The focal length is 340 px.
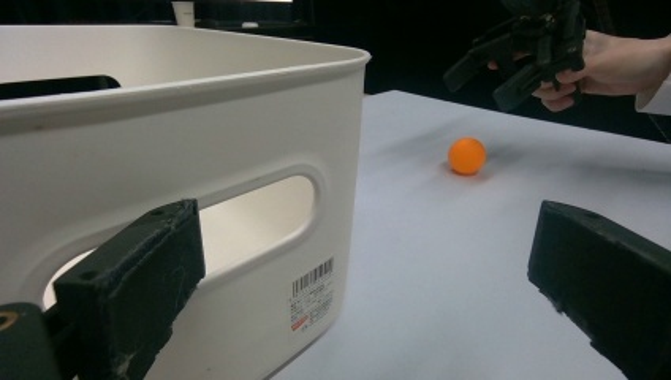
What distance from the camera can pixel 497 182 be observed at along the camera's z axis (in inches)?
14.89

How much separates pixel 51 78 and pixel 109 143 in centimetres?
25.9

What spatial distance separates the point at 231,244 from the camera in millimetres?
263

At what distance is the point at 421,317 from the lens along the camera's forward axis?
0.701 feet

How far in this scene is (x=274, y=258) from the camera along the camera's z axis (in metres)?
0.145

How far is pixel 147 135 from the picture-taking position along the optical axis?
0.091 metres

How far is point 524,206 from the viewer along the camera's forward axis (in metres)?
0.335

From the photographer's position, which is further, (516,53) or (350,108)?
(516,53)

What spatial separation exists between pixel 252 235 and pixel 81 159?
0.192 m

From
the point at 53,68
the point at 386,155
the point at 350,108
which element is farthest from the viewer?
the point at 386,155

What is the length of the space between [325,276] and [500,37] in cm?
34.2

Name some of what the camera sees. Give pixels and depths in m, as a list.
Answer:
- bin wall [159,143]: 0.093 m
- ball [466,157]: 0.372 m

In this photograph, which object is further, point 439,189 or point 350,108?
point 439,189

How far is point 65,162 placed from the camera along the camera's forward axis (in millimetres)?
80

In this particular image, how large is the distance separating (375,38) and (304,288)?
83.1 centimetres

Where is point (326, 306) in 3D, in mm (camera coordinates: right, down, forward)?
(-4, 66, 192)

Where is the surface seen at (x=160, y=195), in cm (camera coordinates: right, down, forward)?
(-4.9, 0.2, 9.6)

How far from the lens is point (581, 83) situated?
365 millimetres
